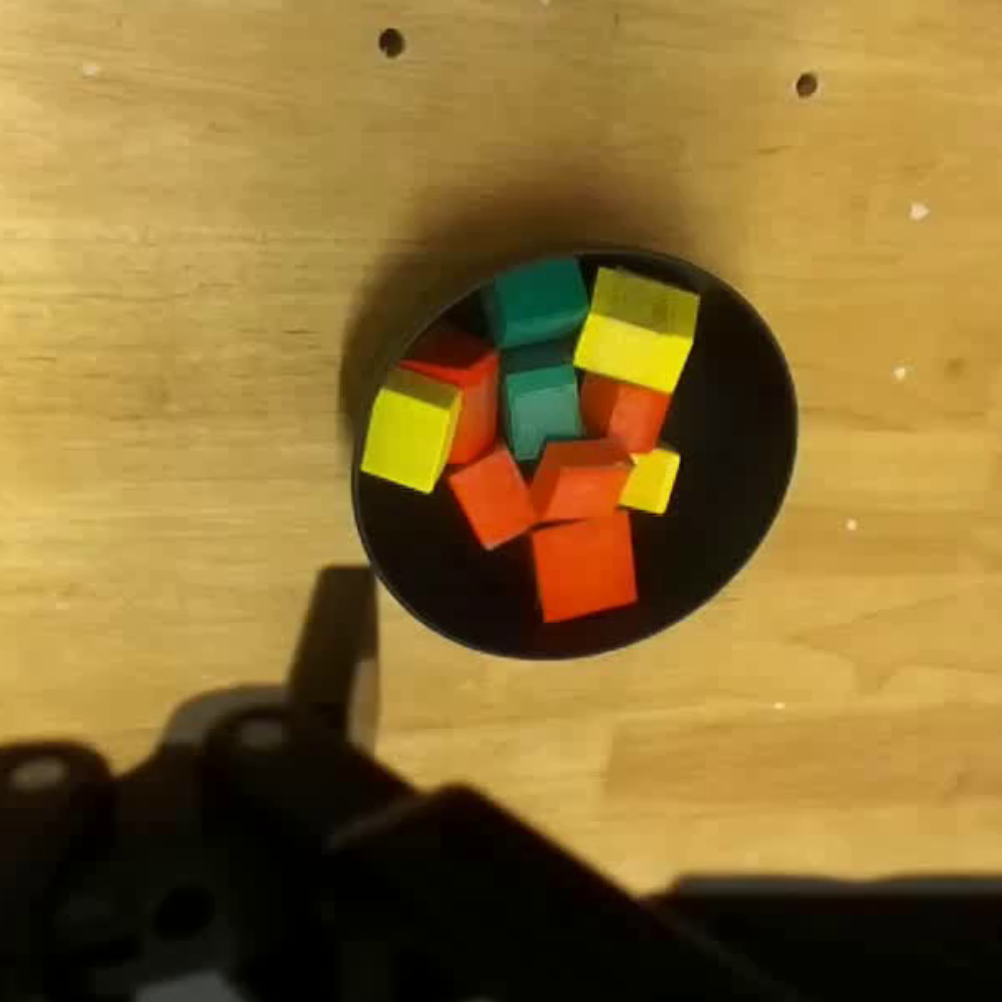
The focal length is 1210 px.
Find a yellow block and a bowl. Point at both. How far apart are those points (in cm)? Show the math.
Yellow block: at (413, 433), depth ≈ 45.3 cm
Bowl: at (746, 452), depth ≈ 50.0 cm
Gap in the image plane ≈ 13.4 cm
Depth gap = 50.0 − 45.3 = 4.7 cm
Total distance = √(gap in the image plane² + depth gap²) = √(13.4² + 4.7²) = 14.2 cm
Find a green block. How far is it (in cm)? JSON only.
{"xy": [544, 408], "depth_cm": 48.1}
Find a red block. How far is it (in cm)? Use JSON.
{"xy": [583, 568], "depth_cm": 51.2}
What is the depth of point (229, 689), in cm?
53.9
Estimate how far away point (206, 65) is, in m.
0.42
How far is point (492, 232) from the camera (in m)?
0.46
